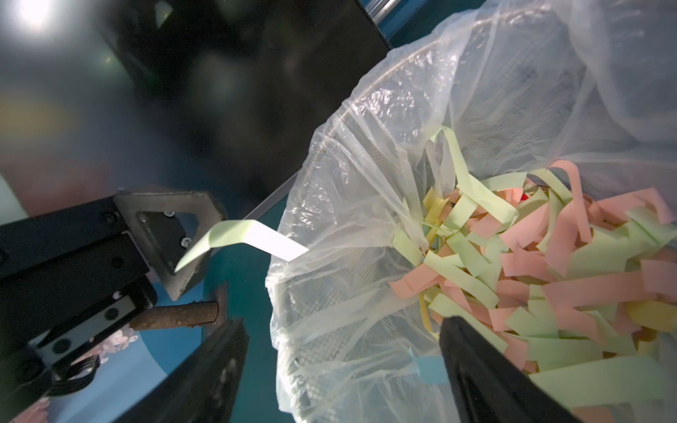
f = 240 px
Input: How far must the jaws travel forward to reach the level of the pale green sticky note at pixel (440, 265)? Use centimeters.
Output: 14.1 centimetres
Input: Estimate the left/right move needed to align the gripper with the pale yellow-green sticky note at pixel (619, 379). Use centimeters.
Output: Right: 16.9 centimetres
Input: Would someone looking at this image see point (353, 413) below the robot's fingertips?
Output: Yes
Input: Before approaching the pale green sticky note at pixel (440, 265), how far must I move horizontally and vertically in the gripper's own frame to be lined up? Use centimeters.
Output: Right: 11.0 centimetres, then down: 8.6 centimetres
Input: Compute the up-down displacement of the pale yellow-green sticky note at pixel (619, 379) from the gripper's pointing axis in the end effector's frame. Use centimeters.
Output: Down: 6.7 centimetres
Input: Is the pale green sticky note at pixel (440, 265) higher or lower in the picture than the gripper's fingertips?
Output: Higher
